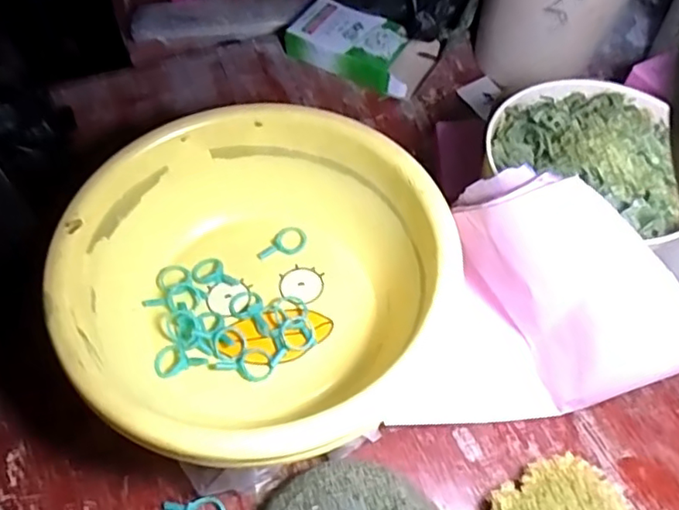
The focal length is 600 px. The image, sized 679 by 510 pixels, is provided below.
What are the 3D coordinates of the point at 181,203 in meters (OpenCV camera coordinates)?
(-0.111, -0.036, 0.407)

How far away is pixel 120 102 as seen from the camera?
491mm

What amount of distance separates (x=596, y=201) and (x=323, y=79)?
1.005 ft

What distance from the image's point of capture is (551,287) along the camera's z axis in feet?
1.089

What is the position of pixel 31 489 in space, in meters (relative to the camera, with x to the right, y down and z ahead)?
(-0.183, 0.139, 0.340)

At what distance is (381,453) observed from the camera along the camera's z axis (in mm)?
361

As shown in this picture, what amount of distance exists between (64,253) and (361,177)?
0.634 feet

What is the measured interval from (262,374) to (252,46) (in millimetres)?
327

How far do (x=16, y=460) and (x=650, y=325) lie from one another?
0.362 m

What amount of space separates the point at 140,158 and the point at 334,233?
141 millimetres

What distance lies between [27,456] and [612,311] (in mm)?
343

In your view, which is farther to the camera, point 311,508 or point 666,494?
point 666,494

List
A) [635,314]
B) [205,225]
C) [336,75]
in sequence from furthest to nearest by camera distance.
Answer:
[336,75] → [205,225] → [635,314]

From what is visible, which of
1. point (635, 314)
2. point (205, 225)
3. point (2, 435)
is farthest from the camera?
point (205, 225)

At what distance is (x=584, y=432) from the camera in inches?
14.82

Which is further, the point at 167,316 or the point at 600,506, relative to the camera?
the point at 167,316

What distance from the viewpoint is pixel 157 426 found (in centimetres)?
27.7

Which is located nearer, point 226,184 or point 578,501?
point 578,501

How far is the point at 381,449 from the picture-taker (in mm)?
362

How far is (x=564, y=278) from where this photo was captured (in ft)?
1.061

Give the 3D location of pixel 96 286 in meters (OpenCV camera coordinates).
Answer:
(-0.150, 0.019, 0.354)

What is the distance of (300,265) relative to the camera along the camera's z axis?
0.413 meters

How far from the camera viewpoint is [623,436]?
37.7 centimetres
